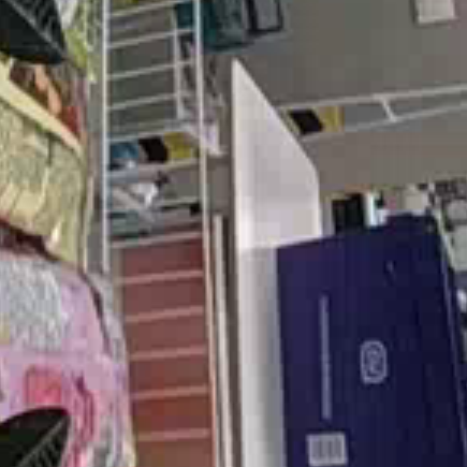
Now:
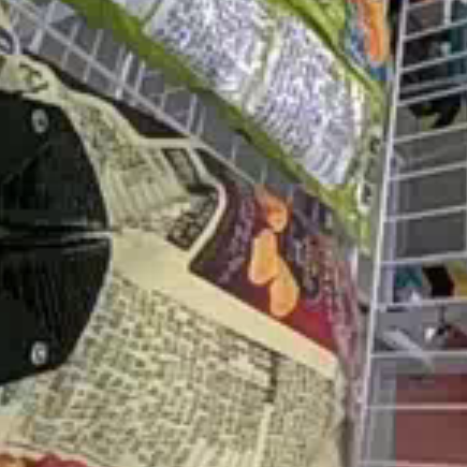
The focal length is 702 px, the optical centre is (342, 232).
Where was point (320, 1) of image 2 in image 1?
out of view
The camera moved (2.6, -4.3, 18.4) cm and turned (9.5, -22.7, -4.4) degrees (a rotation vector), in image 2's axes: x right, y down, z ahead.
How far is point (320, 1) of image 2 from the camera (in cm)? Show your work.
Same point in image 1: out of view, so can't triangulate
Depth by eye ≈ 33.2 cm
